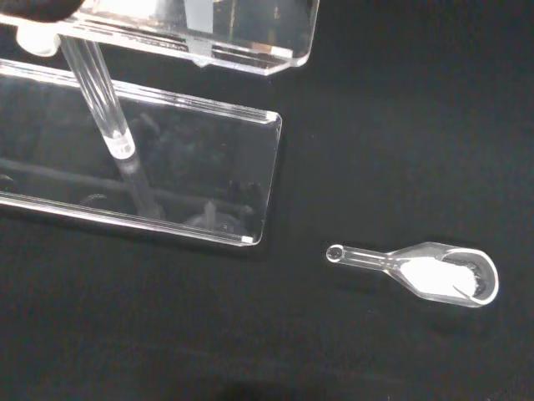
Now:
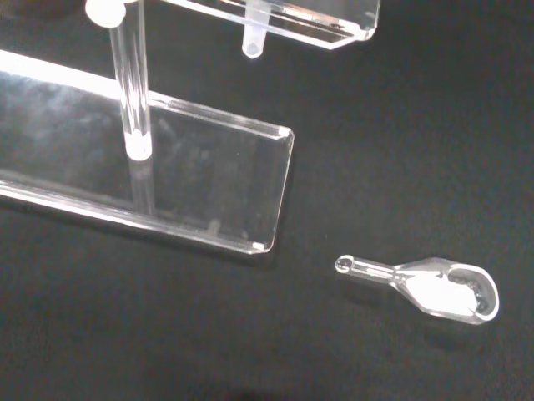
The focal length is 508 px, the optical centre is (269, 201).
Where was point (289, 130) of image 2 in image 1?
[276, 114]
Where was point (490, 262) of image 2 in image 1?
[492, 240]
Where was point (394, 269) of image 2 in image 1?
[386, 256]
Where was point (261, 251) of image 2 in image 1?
[250, 244]
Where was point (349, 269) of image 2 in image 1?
[340, 258]
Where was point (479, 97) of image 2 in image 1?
[484, 58]
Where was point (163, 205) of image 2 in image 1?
[150, 202]
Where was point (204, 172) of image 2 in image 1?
[191, 165]
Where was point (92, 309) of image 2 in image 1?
[85, 312]
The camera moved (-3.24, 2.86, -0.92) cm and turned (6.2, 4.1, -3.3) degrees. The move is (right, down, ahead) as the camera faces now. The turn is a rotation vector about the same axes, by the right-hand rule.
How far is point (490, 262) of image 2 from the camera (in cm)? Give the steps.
Match in image 1: (492, 240)
Lens distortion: small
Without the rotation = (492, 240) rotated by (-6.2, -4.1, 3.3) degrees = (449, 306)
Parallax in y = 306 - 262 = 44 px
Pixels from centre = 306 - 201 = 105 px
Depth = (focal length × move down - pixels from centre × move ahead) / parallax = (508 × 2.86 - 105 × (-0.92)) / 44 = (1452.88 - (-96.6)) / 44 = 1549.48 / 44 = 35.2 cm
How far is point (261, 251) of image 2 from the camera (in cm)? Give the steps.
Match in image 1: (250, 244)
Lens distortion: small
Without the rotation = (250, 244) rotated by (-6.2, -4.1, 3.3) degrees = (209, 298)
Parallax in x = 209 - 261 = -52 px
Pixels from centre = 209 - 269 = -60 px
Depth = (focal length × move right - pixels from centre × move ahead) / parallax = (508 × (-3.24) - (-60) × (-0.92)) / (-52) = (-1645.92 - 55.2) / (-52) = -1701.12 / (-52) = 32.7 cm
